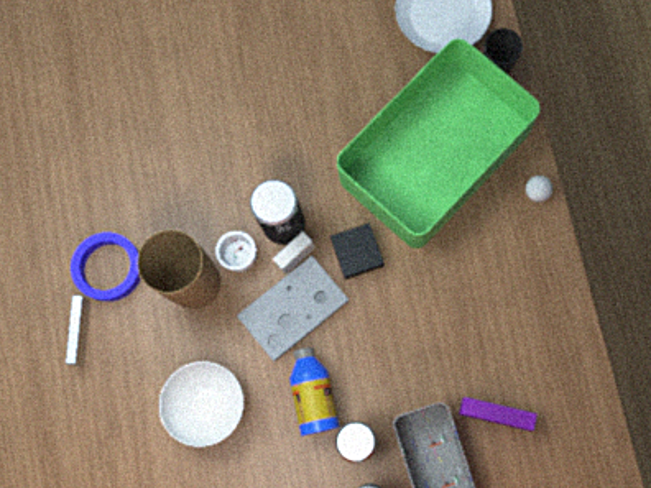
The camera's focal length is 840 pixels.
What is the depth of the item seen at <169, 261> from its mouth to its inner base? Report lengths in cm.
approx. 14.1 cm
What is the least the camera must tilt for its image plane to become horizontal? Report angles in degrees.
approx. 15 deg
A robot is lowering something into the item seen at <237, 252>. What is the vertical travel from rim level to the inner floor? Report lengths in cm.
approx. 3.2 cm
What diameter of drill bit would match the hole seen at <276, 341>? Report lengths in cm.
approx. 2.5 cm
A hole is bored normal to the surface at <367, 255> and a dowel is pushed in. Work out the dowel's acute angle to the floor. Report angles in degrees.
approx. 90 deg
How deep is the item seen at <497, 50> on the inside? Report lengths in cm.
approx. 7.3 cm
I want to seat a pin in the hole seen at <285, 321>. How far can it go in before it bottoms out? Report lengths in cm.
approx. 0.8 cm
